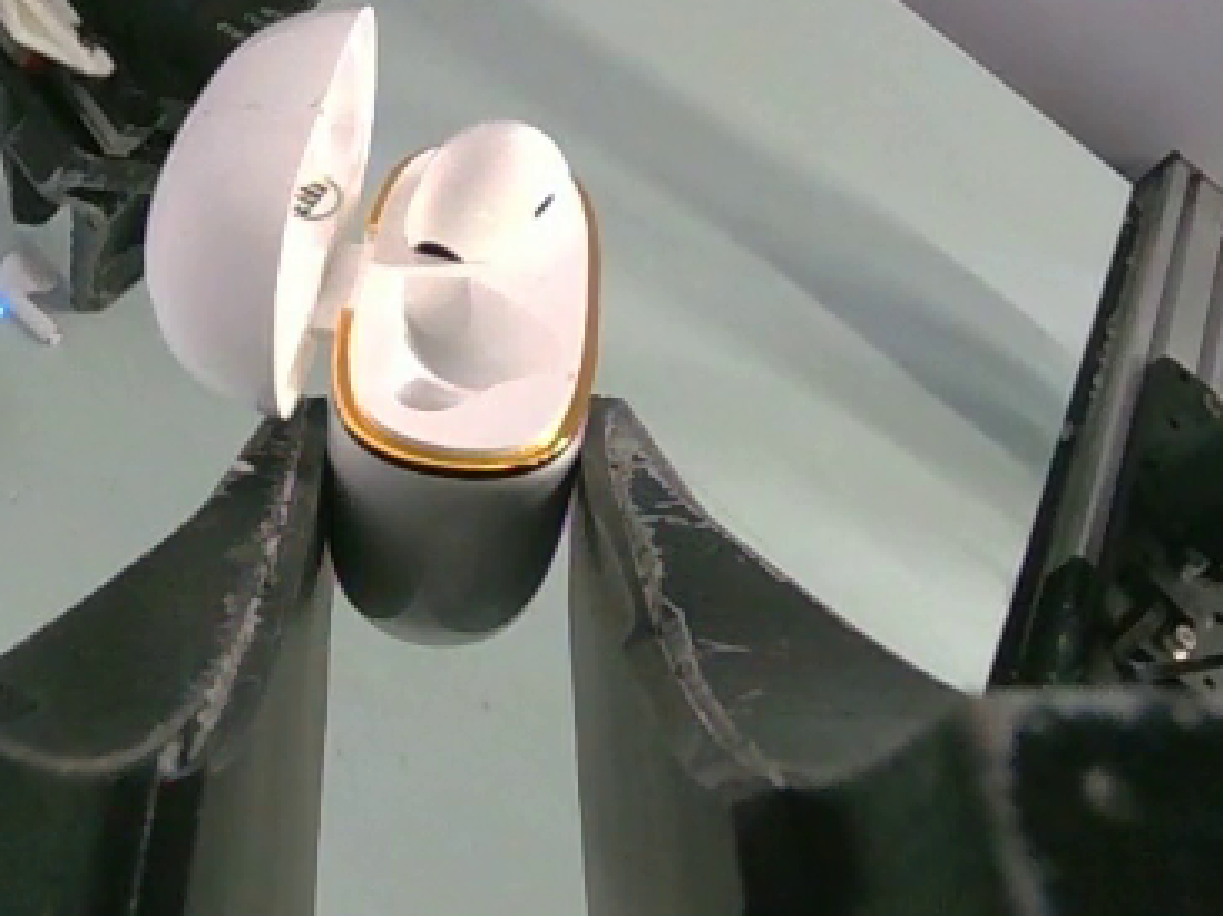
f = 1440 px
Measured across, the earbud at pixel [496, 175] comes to 13 millimetres.
